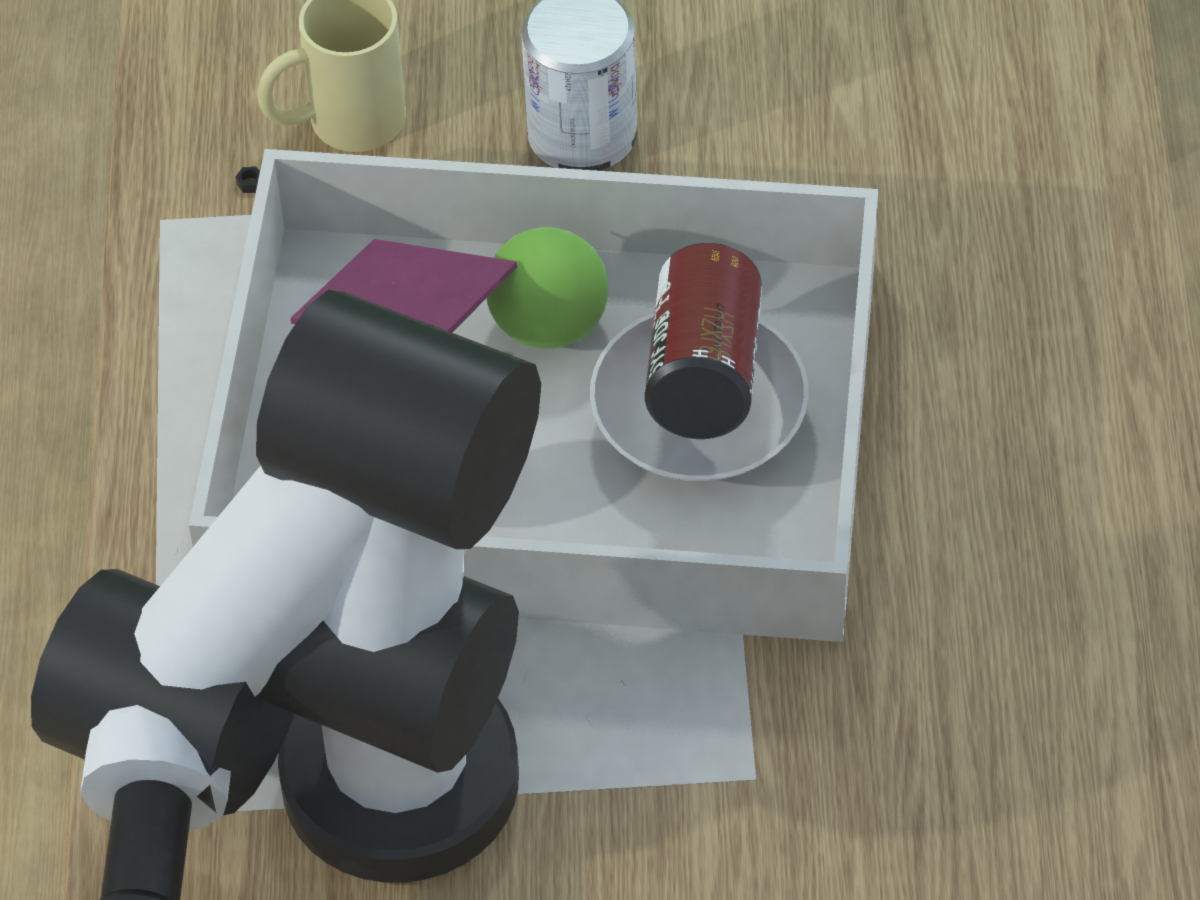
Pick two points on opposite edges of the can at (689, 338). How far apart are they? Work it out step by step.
Actual span ≈ 6.5 cm
Edge pixels: (652, 334), (756, 347)
Span in the image = √((756 − 652)² + (347 − 334)²) = 105 px
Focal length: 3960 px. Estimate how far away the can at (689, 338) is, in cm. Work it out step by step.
Distance from the camera = focal length × actual span ÷ span in the image = 3960 × 6.5 ÷ 105 = 245.1 cm
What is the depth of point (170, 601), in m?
2.225
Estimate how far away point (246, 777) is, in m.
2.287
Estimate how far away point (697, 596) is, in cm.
241.2
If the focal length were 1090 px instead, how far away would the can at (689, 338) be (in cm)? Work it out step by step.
Distance from the camera = focal length × actual span ÷ span in the image = 1090 × 6.5 ÷ 105 = 67.5 cm
